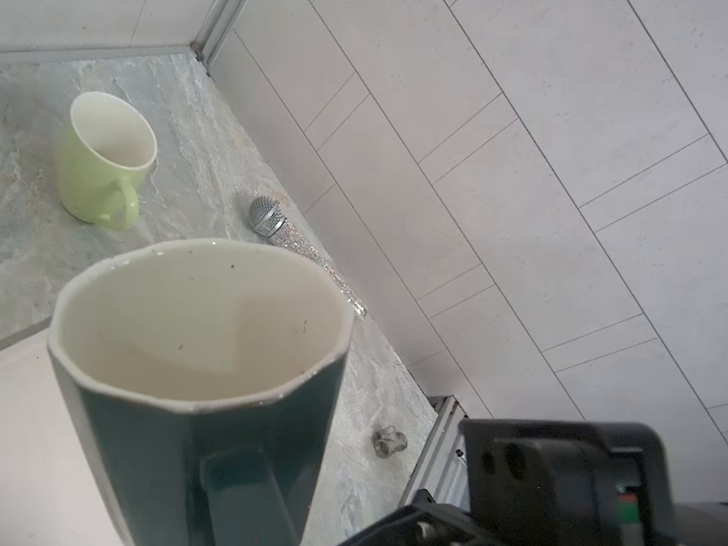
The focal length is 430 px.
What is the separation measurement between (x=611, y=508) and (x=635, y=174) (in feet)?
2.051

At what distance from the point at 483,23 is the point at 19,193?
591mm

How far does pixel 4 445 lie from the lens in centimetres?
27.1

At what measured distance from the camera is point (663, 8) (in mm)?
591

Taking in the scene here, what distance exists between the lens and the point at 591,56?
0.619m

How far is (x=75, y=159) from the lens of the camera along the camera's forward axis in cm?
36.0

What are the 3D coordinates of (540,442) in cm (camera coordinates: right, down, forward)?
(3.8, 3.7, 10.5)

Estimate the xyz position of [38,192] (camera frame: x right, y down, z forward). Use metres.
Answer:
(-0.341, -0.082, 0.394)

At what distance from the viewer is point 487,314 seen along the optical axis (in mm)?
757

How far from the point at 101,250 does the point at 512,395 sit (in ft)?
2.242

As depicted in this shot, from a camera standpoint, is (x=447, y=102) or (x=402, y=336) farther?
(x=402, y=336)

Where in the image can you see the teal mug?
(145, 459)

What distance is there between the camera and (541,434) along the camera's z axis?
0.120m

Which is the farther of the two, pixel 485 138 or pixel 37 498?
pixel 485 138

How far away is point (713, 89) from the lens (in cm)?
59.9

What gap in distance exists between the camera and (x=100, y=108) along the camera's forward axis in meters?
0.390

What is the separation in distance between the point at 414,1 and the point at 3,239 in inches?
23.00

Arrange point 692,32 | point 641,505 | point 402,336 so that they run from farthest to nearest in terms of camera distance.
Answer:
1. point 402,336
2. point 692,32
3. point 641,505
